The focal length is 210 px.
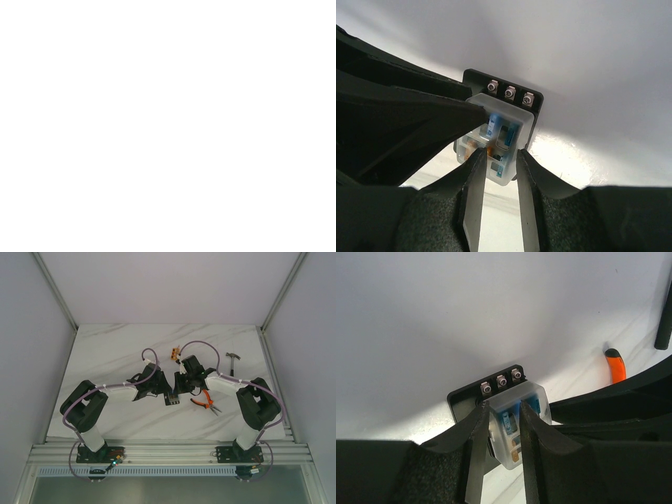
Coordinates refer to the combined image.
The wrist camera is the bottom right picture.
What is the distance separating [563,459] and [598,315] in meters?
0.226

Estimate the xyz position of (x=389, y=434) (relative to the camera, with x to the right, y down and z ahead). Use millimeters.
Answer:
(-77, 37, 137)

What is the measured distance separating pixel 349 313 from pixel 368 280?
0.021m

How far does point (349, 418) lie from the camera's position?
12.3cm

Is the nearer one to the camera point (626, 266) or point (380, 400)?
point (380, 400)

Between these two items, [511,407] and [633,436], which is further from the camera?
[511,407]

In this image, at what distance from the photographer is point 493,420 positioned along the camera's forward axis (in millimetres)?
158

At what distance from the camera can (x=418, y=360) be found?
137 millimetres

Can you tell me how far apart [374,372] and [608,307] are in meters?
0.242

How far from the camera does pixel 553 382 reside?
8.40 inches

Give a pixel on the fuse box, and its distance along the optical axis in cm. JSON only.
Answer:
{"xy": [504, 381], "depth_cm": 17.1}

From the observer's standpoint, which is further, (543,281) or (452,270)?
(543,281)

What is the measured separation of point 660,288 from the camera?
29.2cm

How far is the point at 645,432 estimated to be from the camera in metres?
0.103

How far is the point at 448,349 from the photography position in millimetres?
146

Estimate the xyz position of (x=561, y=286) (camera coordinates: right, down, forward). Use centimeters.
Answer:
(5.3, -8.6, 19.0)

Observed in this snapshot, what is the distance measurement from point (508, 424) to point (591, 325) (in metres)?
0.149

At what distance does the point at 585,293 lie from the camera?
0.209m
